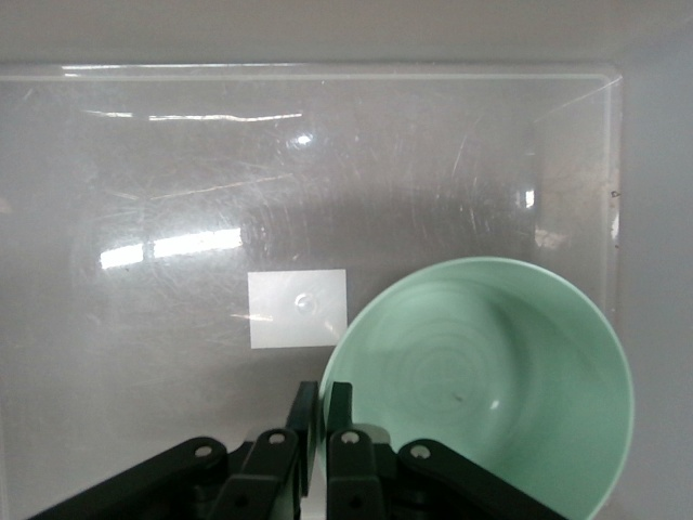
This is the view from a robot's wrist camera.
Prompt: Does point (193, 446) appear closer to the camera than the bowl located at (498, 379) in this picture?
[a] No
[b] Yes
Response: [b] Yes

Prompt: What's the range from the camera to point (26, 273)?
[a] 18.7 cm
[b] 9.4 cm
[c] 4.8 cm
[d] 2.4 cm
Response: [a] 18.7 cm

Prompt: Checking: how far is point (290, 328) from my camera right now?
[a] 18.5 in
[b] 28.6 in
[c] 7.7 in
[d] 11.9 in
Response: [c] 7.7 in

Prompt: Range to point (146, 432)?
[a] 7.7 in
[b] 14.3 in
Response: [a] 7.7 in

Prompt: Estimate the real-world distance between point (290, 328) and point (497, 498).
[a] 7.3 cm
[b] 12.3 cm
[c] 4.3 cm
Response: [b] 12.3 cm

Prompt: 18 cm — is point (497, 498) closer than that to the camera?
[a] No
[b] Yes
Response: [b] Yes

